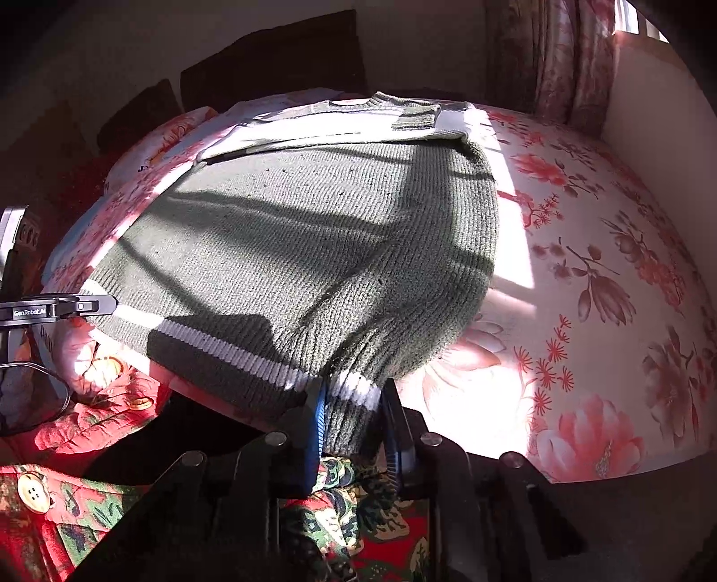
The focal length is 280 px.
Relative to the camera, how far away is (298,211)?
21.0 cm

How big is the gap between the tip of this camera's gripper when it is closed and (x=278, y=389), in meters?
0.039

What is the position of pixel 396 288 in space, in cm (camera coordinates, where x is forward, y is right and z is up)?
(15.0, 2.4, 1.3)

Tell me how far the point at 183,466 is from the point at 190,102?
8.486 feet

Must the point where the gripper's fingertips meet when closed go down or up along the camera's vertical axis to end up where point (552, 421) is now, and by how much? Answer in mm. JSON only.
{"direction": "down", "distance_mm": 19}

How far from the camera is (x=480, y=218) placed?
0.175 m

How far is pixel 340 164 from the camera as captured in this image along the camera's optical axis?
0.245 m

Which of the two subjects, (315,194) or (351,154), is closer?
(315,194)

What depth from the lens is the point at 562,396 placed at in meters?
0.111

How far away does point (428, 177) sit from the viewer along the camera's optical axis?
8.36 inches

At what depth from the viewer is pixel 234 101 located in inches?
56.31

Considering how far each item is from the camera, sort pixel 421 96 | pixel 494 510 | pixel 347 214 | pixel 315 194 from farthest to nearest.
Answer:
pixel 421 96 > pixel 315 194 > pixel 347 214 > pixel 494 510

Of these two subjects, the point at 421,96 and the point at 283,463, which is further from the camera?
the point at 421,96

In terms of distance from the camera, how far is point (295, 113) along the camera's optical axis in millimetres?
411

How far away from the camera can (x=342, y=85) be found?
126.9 cm

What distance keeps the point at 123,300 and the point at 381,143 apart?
31.3 centimetres

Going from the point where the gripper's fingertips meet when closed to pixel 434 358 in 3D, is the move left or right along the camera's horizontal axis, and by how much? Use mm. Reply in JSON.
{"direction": "right", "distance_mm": 41}

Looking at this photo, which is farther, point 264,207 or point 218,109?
point 218,109

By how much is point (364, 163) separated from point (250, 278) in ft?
0.521

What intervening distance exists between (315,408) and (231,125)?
1153mm

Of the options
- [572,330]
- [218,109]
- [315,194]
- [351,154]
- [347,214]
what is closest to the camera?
[572,330]

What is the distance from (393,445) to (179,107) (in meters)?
2.742

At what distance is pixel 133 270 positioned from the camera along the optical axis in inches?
8.60

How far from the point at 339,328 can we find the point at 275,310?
4.3 centimetres

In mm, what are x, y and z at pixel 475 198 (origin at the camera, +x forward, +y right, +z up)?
(189, 97, 90)

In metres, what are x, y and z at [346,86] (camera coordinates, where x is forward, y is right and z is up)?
(1.272, -0.035, 1.393)

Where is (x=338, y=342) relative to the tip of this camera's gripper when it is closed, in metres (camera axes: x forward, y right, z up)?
(0.009, -0.008, 0.022)
